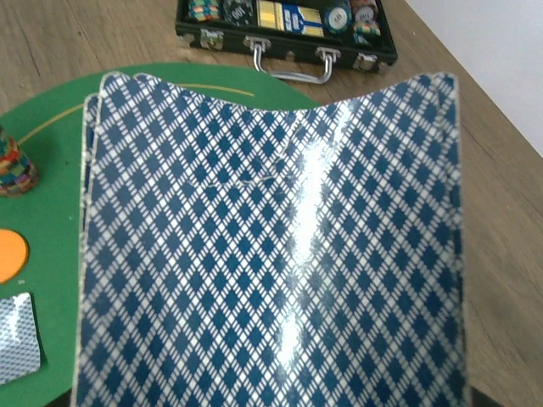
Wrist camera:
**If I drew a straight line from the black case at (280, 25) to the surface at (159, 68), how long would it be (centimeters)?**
17.2 cm

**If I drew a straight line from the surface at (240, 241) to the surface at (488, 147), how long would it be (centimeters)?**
51.7 cm

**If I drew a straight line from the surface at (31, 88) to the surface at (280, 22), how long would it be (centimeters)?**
31.1 cm

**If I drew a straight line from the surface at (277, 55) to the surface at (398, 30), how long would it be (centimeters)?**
24.0 cm

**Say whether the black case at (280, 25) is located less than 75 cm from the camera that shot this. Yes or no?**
yes

